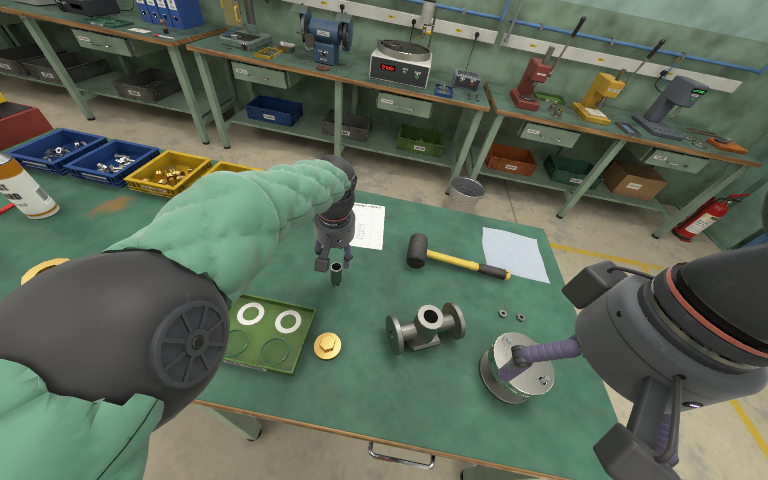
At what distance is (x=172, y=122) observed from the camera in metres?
2.68

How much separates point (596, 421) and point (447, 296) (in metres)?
0.40

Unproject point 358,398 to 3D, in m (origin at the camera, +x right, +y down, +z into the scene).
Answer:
(-0.052, 0.323, 0.550)

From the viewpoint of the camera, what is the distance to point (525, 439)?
0.54 metres

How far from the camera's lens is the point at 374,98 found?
263.1 centimetres

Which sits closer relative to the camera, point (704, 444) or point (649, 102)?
point (704, 444)

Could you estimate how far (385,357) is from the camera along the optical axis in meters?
0.61

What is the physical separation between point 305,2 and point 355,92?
735mm

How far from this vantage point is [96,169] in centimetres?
89.8

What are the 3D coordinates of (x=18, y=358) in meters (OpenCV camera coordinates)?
(-0.140, 0.045, 0.103)

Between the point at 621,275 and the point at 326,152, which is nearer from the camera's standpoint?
the point at 621,275

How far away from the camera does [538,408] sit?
1.918ft

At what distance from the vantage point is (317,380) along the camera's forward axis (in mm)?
562

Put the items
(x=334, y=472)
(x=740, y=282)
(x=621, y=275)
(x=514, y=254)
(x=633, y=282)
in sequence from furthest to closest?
(x=334, y=472)
(x=514, y=254)
(x=621, y=275)
(x=633, y=282)
(x=740, y=282)

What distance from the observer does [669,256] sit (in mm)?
2322

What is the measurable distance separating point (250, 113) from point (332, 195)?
2627 millimetres

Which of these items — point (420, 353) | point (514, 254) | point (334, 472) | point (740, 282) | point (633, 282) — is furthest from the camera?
point (334, 472)

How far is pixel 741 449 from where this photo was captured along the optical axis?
133.7 cm

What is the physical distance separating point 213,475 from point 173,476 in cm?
13.9

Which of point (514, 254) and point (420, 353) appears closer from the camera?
point (420, 353)

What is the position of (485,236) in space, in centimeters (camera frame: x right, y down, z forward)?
(35.6, -1.2, 94.5)

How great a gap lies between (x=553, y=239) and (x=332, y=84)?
96.58 inches

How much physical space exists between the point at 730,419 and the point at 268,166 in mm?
3428
